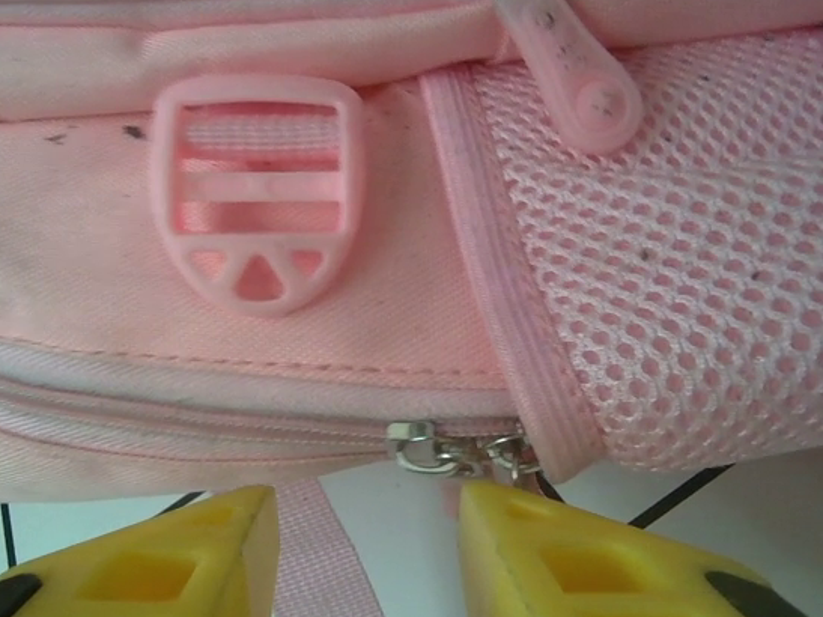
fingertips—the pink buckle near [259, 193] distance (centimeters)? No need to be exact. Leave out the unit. 5
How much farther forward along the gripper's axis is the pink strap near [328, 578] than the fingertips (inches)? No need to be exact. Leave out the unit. 3
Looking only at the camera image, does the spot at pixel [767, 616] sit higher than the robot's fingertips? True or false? False.
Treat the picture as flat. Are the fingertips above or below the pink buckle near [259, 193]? Below.
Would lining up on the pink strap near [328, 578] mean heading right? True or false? False.
